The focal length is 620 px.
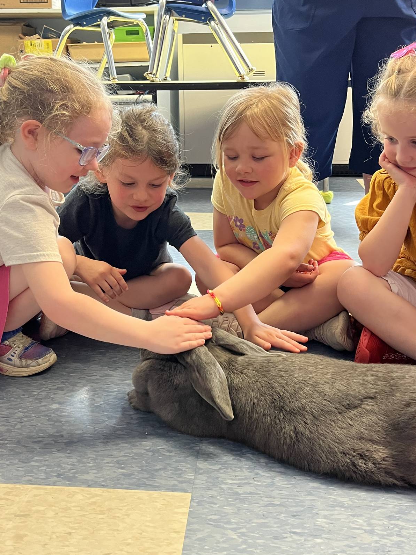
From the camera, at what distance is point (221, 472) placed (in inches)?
39.0

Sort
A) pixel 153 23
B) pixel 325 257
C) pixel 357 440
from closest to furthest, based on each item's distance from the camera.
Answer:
pixel 357 440, pixel 325 257, pixel 153 23

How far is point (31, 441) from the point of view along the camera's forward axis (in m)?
1.08

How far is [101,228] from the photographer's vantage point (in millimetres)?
1571

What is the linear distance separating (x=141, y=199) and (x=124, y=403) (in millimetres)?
484

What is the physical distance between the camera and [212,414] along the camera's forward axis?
107 centimetres

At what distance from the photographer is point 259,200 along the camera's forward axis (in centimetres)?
155

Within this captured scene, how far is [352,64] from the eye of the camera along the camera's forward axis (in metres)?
2.01

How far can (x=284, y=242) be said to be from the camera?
1384 millimetres

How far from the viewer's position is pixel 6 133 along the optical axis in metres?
1.22

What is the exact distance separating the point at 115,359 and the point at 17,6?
12.0ft

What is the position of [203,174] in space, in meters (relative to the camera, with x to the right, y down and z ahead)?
(-0.03, -0.72, 4.25)

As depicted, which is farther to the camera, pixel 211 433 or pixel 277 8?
pixel 277 8

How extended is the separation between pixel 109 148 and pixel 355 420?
2.60 feet

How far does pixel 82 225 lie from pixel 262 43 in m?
2.98

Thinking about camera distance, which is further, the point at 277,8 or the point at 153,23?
the point at 153,23

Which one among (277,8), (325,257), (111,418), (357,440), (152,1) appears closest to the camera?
(357,440)

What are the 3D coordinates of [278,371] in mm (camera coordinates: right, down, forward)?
(118, 157, 1041)

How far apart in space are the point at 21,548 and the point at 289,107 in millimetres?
1092

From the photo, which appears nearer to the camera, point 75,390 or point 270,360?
point 270,360

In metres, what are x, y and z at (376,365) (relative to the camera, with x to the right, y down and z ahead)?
(0.29, 0.15, 1.06)

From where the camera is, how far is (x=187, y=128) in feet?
13.7

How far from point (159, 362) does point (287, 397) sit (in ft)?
0.84
